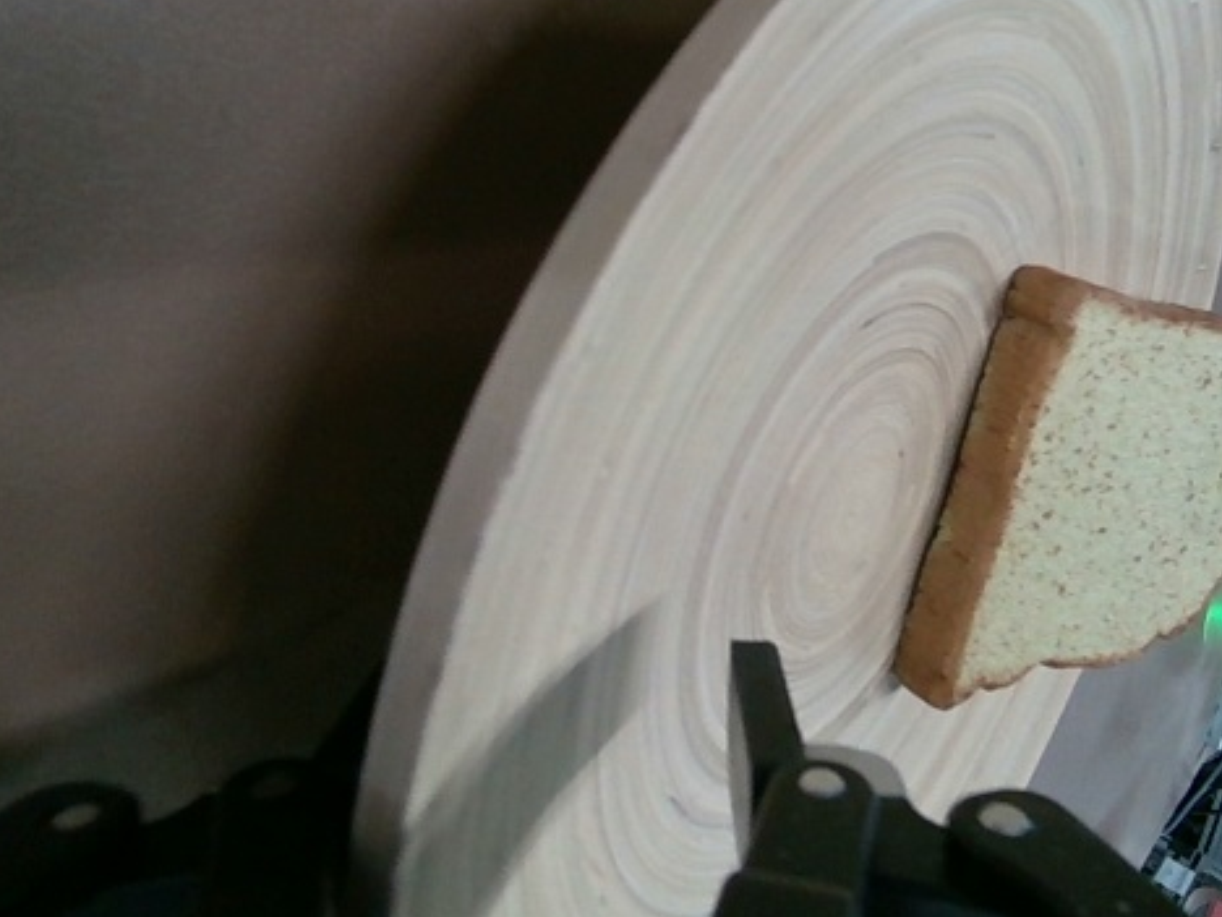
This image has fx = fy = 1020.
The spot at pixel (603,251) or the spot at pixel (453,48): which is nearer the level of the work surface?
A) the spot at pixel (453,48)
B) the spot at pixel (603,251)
A
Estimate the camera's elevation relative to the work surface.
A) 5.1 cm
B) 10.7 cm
B
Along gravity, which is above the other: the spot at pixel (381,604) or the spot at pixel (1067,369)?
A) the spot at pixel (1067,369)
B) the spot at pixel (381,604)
A
